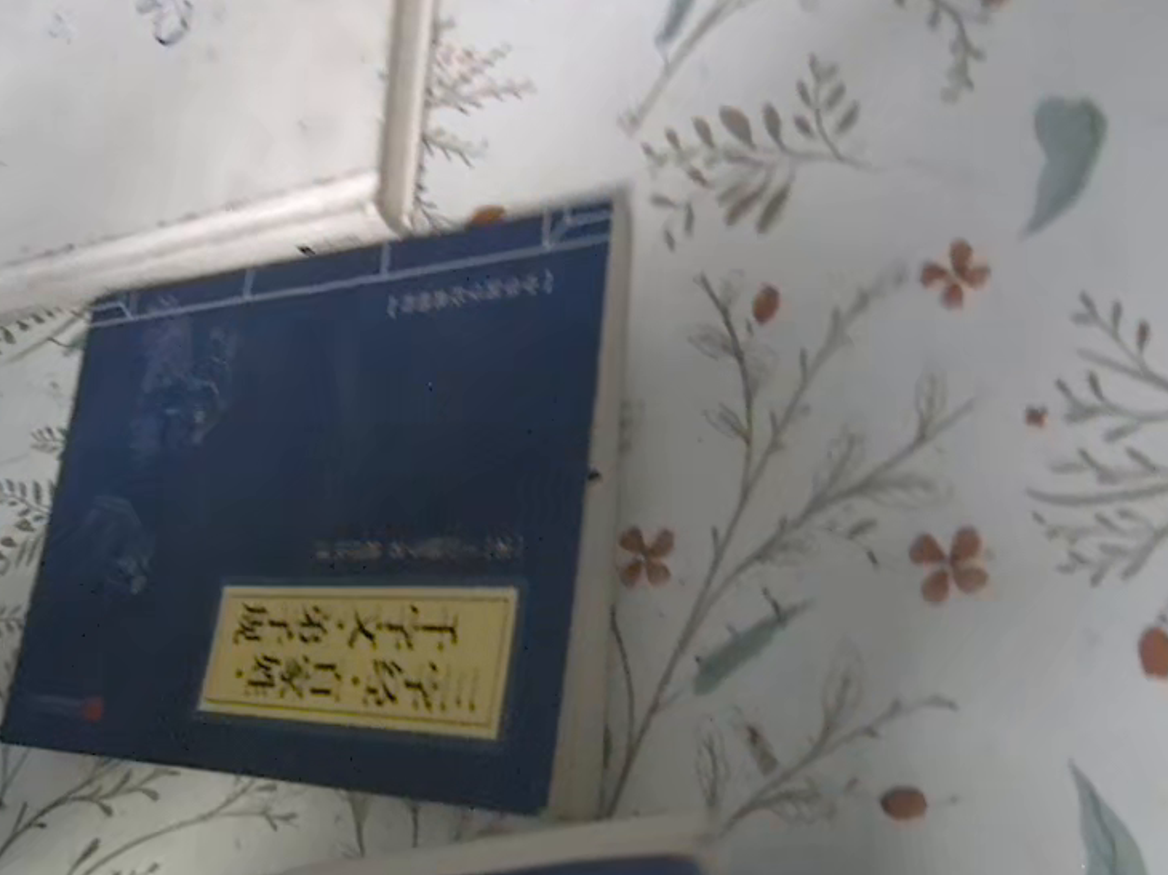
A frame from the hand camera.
### Where in 3D space is the navy booklet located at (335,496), relative to the camera? Use the camera axes x right, y down, z forward and give the answer in meters.
[-0.045, 0.015, 0.275]

### Can you work out the 3D position of the book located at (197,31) relative to the camera? Please use x right, y down, z forward and give the numbers in meters.
[-0.098, -0.119, 0.340]

